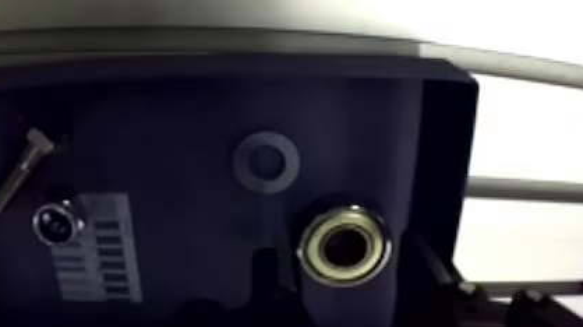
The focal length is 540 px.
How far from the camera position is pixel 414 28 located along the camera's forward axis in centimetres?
18.0

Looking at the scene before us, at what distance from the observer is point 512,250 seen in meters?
0.22

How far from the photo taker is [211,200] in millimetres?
194

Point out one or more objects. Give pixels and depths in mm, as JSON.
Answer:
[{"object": "pale printed label", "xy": [102, 266], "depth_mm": 202}, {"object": "black plate", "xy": [155, 115], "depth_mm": 181}, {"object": "flat grey washer", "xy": [265, 160], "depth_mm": 188}, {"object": "bolt", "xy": [21, 171], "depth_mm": 172}]

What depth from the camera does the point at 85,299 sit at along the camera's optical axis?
0.21m

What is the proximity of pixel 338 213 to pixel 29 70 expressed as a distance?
0.12 m

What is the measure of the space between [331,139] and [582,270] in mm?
143

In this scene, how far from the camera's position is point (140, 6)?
0.17m

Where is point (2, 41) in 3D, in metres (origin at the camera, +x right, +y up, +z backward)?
(-0.106, 0.047, -0.174)

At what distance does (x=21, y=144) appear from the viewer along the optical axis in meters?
0.18

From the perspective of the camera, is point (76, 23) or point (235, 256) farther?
point (235, 256)

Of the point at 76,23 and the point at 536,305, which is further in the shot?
the point at 76,23

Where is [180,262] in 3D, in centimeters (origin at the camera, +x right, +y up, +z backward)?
(-4.3, -3.8, -20.3)

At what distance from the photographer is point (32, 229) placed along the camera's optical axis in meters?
0.19

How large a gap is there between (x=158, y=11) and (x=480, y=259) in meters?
0.16

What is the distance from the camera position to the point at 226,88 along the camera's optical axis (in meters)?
0.18

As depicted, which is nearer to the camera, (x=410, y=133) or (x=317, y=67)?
(x=317, y=67)

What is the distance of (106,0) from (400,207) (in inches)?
5.11
